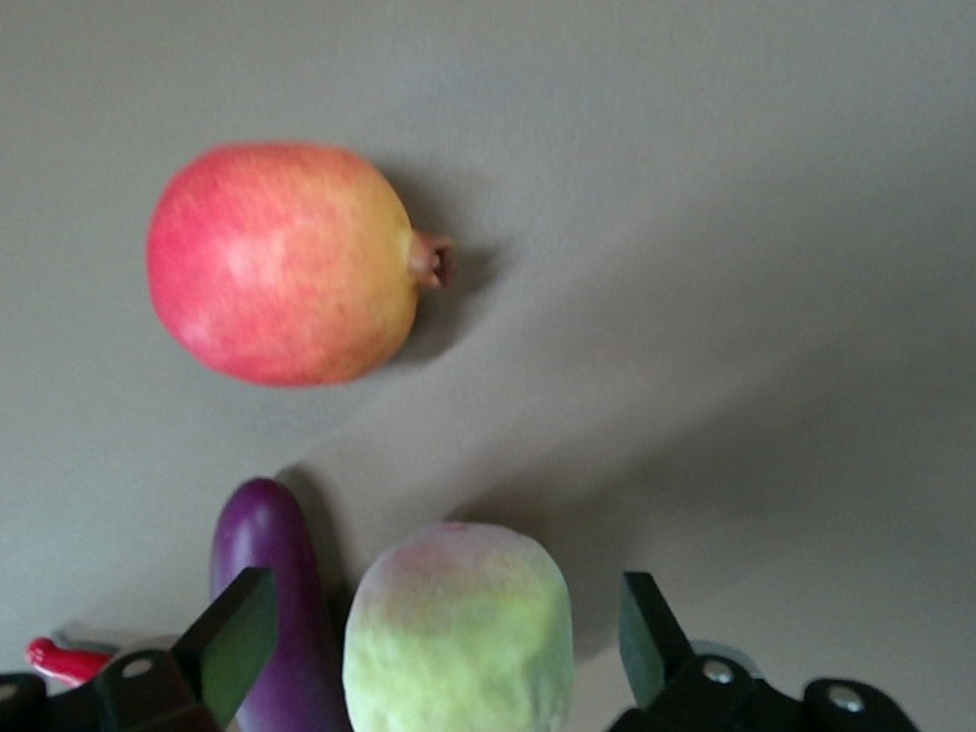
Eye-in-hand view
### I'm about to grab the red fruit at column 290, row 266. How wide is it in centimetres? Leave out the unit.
7.5

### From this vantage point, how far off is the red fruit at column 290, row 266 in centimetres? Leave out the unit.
15.0

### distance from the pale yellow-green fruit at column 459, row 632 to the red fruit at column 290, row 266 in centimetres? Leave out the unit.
10.7

